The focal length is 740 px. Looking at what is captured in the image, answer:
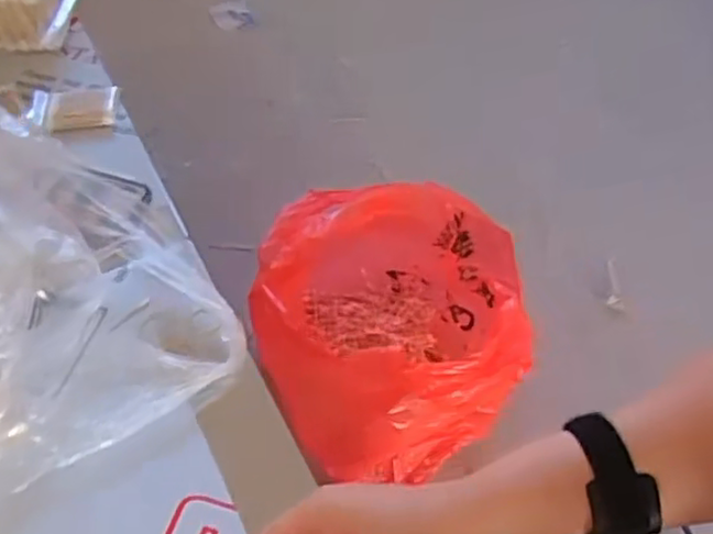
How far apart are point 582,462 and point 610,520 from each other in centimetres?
3.1

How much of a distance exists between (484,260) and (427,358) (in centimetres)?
19.2

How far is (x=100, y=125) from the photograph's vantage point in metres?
0.802

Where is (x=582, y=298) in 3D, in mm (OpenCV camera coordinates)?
(350, 49, 1149)

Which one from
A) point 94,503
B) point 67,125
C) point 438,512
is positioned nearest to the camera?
point 438,512

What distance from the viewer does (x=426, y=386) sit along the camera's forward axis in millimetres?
797

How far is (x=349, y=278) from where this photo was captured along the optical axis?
114.2 cm

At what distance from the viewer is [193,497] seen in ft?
1.846

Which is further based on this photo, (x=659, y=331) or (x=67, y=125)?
(x=659, y=331)

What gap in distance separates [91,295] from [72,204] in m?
0.088

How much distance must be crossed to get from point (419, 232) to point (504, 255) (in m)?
0.133

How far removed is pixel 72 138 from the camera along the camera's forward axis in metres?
0.784

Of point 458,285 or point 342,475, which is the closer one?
point 342,475

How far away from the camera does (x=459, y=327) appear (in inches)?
42.63

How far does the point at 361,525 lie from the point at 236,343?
26.2cm

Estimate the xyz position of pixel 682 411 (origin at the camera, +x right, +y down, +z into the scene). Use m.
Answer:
(0.172, 0.076, 0.390)

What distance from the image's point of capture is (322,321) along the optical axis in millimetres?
1136

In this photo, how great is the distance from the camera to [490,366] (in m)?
0.826

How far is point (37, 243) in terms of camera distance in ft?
1.987

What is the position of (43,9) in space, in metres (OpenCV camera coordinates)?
(-0.353, -0.291, 0.836)

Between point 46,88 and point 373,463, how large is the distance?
23.17 inches

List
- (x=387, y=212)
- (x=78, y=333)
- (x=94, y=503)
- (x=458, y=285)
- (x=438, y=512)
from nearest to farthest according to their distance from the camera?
(x=438, y=512), (x=94, y=503), (x=78, y=333), (x=387, y=212), (x=458, y=285)

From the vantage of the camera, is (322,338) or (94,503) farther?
(322,338)
